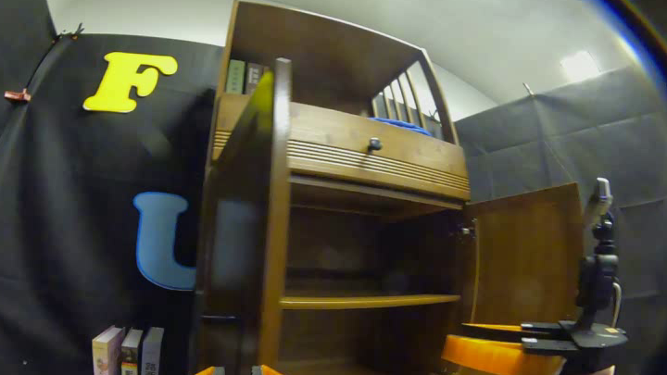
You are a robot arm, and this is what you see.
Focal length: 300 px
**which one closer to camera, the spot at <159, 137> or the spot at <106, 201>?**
The spot at <106, 201>.

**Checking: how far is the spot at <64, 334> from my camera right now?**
439mm.

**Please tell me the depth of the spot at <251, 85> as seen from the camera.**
754mm.

